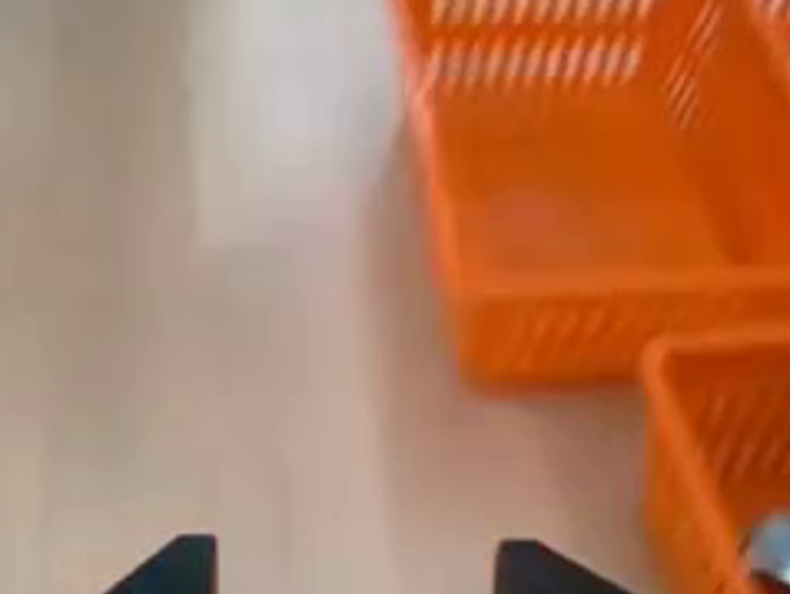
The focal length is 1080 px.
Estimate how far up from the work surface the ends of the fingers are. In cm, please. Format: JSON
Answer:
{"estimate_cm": 15}
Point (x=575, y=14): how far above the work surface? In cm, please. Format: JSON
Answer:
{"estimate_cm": 3}
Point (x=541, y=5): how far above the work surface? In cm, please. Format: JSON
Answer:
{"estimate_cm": 3}
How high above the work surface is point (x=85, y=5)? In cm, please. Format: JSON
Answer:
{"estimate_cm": 0}
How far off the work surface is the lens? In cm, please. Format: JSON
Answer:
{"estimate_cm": 25}
